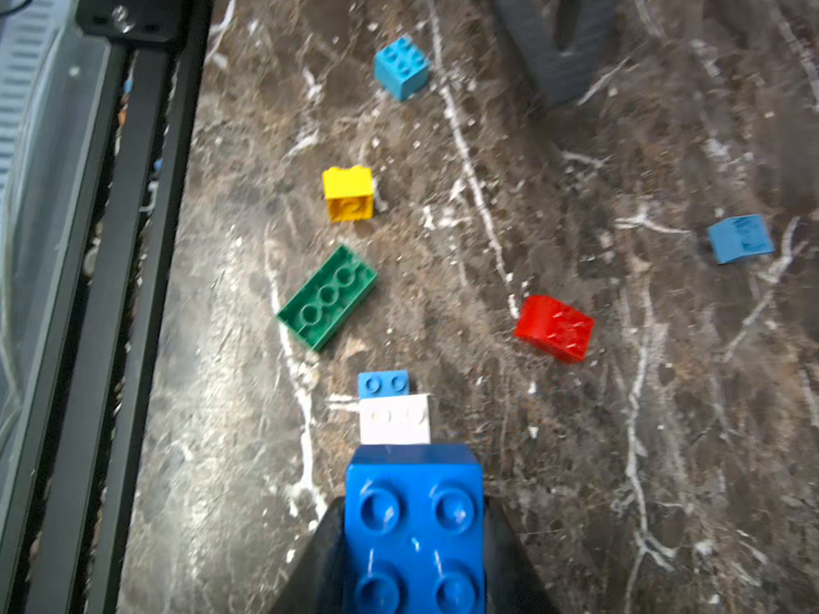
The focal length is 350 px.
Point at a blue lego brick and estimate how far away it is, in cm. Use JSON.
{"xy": [412, 486], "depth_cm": 7.9}
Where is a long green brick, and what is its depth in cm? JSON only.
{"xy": [318, 308], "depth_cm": 22.8}
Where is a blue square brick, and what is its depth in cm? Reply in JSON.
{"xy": [739, 237], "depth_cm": 29.0}
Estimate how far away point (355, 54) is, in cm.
29.9
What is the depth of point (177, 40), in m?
0.271
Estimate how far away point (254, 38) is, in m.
0.288
